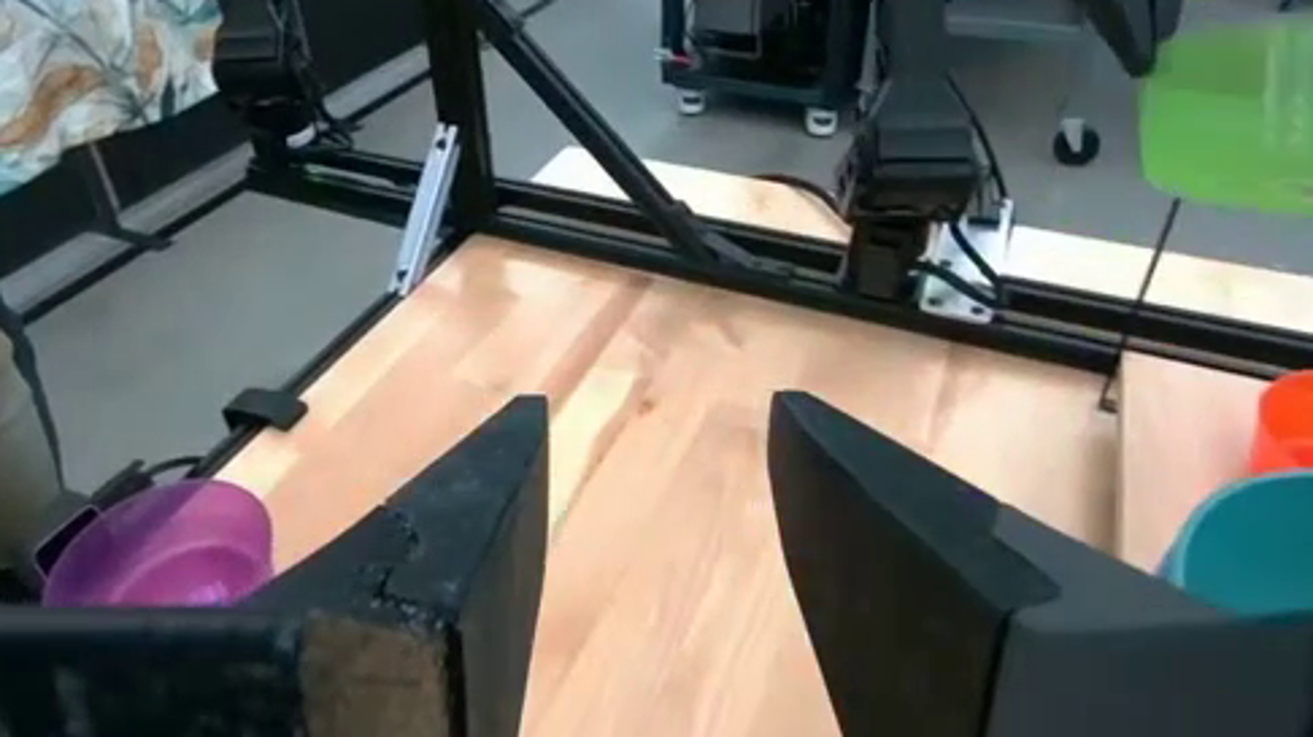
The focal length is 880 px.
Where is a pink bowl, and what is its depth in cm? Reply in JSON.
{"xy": [174, 552], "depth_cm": 51.9}
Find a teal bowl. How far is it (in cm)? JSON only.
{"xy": [1303, 541], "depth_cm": 31.9}
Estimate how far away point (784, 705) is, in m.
0.430
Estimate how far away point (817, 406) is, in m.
0.102
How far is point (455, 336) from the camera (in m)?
0.694
